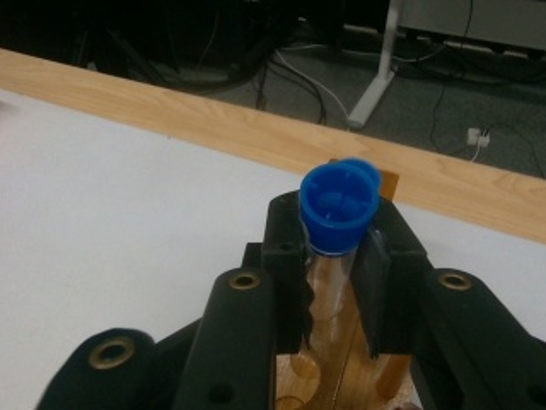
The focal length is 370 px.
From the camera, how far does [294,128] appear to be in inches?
15.05

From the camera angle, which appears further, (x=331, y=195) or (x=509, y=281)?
(x=509, y=281)

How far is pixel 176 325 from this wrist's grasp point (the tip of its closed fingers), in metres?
0.14

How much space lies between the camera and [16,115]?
384mm

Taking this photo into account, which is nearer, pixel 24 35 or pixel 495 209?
pixel 495 209

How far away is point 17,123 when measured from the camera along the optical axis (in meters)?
0.37

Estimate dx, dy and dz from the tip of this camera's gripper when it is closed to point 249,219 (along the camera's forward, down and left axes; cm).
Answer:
(16.2, 0.4, 3.1)

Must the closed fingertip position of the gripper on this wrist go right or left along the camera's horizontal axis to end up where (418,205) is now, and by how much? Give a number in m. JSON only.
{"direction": "right", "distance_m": 0.106}

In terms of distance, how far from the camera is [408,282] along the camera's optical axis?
0.07 m

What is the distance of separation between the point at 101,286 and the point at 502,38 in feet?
5.19

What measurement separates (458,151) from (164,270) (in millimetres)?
1288

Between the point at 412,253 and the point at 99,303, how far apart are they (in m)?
0.21

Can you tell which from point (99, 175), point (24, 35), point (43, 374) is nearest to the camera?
point (43, 374)

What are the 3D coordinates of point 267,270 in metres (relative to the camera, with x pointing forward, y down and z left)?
(0.076, 0.013, 0.001)

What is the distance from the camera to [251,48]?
1656mm

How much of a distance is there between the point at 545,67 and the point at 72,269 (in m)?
2.06

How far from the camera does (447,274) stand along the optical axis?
0.231ft

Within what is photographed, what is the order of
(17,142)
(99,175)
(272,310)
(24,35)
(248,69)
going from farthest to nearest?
(248,69) → (24,35) → (17,142) → (99,175) → (272,310)

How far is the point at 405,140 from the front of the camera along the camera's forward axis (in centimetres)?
132.9

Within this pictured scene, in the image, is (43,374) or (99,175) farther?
(99,175)

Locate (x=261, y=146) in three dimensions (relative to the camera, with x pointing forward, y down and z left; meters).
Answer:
(0.364, -0.058, 0.010)

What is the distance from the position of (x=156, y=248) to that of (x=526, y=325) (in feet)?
0.78

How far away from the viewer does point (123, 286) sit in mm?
240

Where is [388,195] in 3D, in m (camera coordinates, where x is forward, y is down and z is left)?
(0.168, -0.004, -0.053)

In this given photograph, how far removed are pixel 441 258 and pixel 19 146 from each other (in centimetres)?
37.1

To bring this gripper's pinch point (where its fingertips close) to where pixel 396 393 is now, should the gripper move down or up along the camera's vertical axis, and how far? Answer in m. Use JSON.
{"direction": "down", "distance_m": 0.082}

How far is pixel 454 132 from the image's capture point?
1.35 meters
